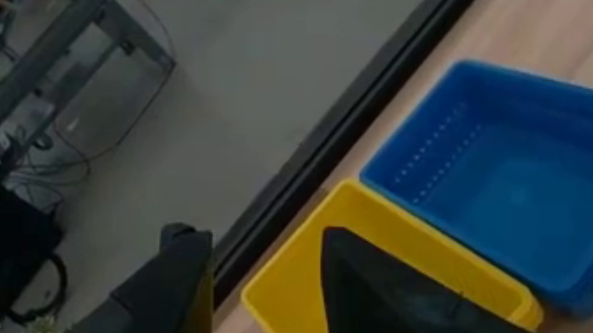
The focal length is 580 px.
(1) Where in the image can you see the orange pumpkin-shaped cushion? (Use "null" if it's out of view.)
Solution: null
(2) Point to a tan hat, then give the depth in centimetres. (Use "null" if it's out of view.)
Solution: null
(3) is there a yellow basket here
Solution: yes
